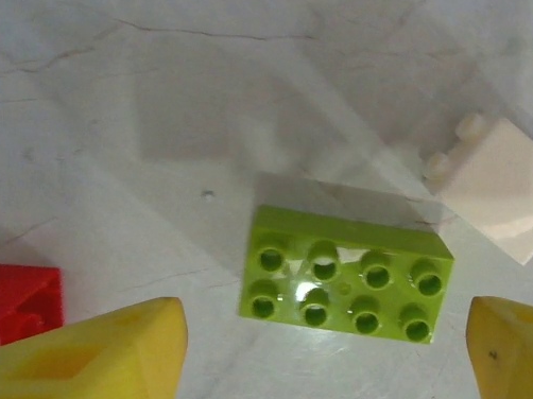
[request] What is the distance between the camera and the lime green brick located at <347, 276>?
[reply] roughly 12.9cm
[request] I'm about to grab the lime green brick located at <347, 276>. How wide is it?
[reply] roughly 3.5cm
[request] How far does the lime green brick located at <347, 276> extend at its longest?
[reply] roughly 6.2cm
